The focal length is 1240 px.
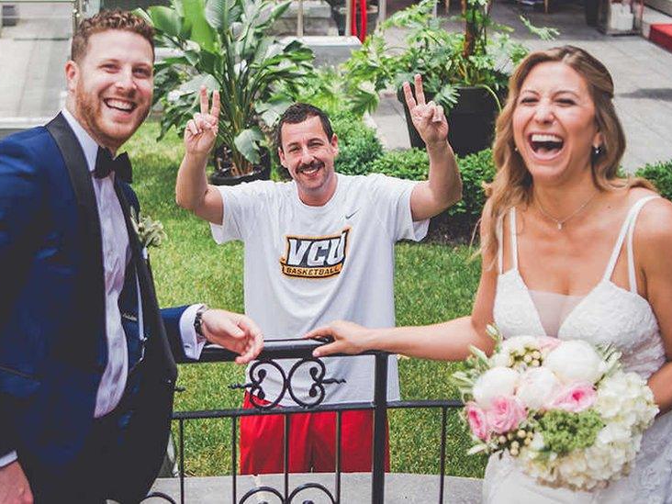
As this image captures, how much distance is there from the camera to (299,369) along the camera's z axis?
5.23 metres

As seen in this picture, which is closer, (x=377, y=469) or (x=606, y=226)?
(x=606, y=226)

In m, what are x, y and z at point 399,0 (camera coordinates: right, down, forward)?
(1.08, -4.24, 20.85)

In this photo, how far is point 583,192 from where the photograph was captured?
3.60 metres

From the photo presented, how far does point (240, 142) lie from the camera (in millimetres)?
10395

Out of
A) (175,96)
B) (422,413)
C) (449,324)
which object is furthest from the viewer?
(175,96)

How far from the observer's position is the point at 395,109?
1360 centimetres

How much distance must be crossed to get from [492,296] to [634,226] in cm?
56

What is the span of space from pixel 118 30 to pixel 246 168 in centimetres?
755

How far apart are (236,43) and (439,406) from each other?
706 centimetres

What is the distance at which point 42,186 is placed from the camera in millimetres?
3129

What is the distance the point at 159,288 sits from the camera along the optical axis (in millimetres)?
9066

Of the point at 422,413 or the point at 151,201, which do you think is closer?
the point at 422,413

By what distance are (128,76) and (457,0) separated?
18.1 m

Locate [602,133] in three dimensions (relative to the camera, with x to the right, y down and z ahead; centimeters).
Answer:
(76, -34, 353)

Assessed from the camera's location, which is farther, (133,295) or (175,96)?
(175,96)

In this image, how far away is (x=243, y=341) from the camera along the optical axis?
4023 mm

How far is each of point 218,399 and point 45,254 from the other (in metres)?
4.43

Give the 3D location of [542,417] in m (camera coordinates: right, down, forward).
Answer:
(0.54, 0.44, 3.27)

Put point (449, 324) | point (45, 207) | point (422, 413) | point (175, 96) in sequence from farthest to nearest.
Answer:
point (175, 96)
point (422, 413)
point (449, 324)
point (45, 207)

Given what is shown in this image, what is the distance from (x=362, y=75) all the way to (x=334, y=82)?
1.72 feet

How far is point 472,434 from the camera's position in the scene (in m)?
3.41

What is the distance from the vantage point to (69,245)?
3.18m
